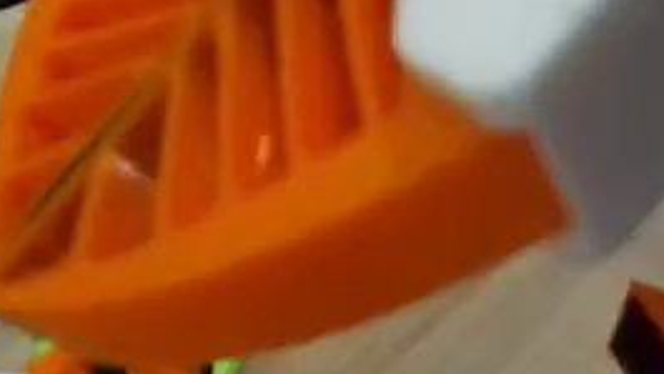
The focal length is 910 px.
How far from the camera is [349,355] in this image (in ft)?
1.408

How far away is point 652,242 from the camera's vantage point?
543 mm

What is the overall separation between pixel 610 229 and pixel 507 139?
0.071ft

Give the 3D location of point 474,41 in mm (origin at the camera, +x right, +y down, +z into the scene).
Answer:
(13, -13, 87)

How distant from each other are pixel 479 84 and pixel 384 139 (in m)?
0.013

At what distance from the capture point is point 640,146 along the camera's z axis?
100 mm

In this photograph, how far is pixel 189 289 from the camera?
10.0 centimetres

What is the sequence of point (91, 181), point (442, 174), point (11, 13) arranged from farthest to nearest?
1. point (11, 13)
2. point (91, 181)
3. point (442, 174)

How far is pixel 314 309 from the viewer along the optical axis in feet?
0.344

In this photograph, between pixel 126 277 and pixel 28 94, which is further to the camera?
pixel 28 94

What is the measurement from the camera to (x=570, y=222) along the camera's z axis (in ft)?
0.332

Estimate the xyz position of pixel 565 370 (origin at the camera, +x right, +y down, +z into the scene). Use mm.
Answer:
(108, 86, 441)

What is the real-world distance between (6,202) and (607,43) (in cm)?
7.8

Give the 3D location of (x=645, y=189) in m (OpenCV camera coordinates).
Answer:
(0.033, 0.001, 0.105)

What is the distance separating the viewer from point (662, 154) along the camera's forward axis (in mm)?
103

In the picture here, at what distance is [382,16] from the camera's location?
0.107m

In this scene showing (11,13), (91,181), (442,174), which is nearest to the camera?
(442,174)

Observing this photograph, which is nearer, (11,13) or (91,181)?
(91,181)

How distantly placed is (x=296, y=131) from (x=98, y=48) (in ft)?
0.144

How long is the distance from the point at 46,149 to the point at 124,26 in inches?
0.81

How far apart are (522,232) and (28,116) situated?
0.071 meters

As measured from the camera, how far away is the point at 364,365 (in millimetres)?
424
